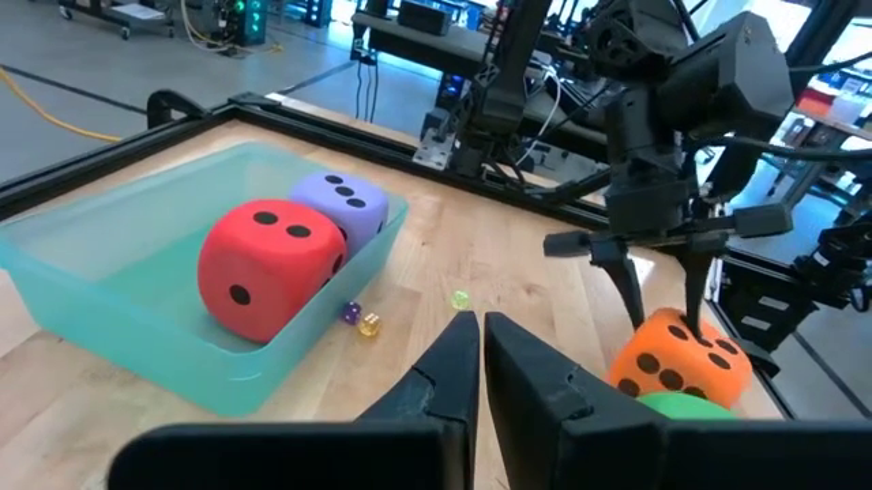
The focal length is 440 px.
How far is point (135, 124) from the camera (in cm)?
249.4
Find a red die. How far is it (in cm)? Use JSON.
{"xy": [274, 252], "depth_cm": 29.1}
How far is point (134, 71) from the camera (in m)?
3.133
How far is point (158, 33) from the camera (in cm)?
401.6
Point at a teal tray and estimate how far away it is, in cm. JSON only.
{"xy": [98, 256], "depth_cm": 34.1}
